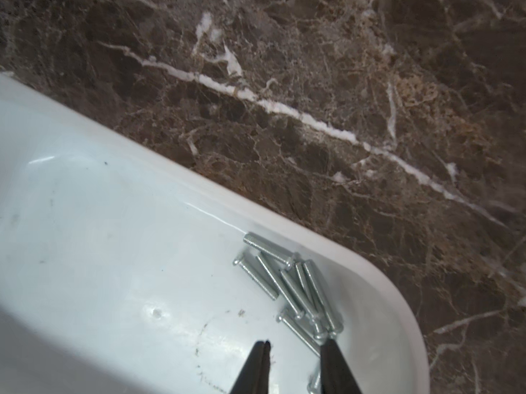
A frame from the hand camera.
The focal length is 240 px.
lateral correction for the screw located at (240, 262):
left
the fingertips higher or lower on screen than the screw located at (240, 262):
lower
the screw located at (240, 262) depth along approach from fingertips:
2.3 inches
